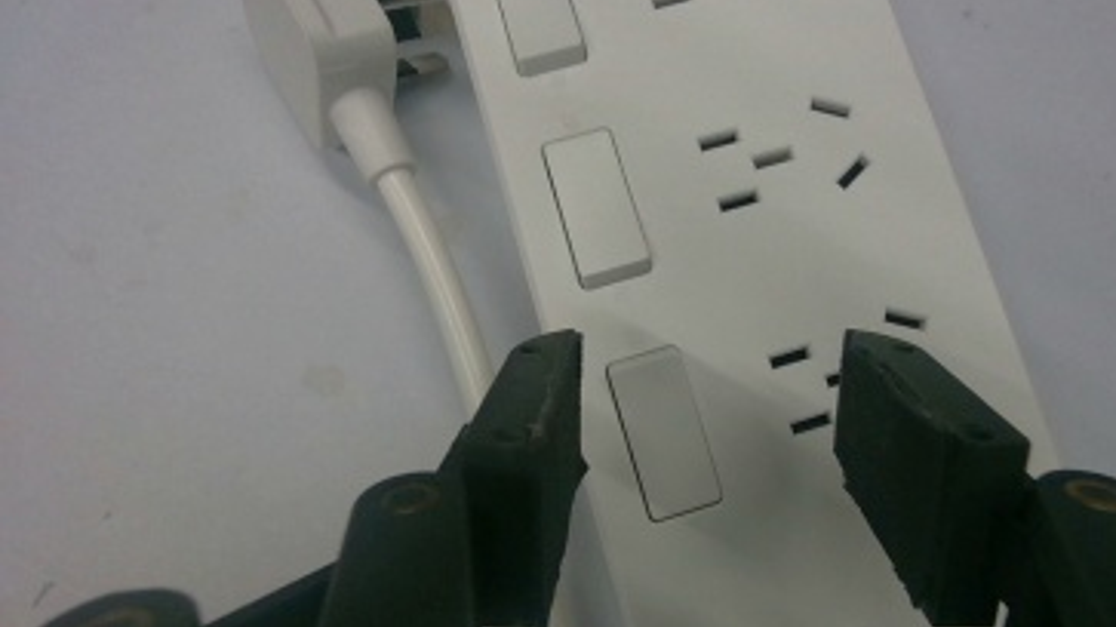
Sanity check: how long is the switch near [650, 376] really? Answer in centimetres. Roughly is fine. Answer: 3
I'd like the distance from the camera to the switch near [650, 376]. Answer in centimetres. Roughly is fine. Answer: 12
Width of the switch near [650, 376] greater than 3cm? True or false? Answer: False
